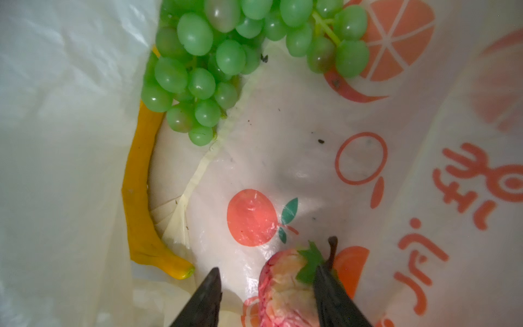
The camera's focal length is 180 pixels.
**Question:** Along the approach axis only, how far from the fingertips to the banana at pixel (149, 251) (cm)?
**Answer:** 5.4

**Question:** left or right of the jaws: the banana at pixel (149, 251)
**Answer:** left

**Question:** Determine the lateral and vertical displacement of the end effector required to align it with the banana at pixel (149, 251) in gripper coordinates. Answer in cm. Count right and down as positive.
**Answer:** (-10.4, 5.0)

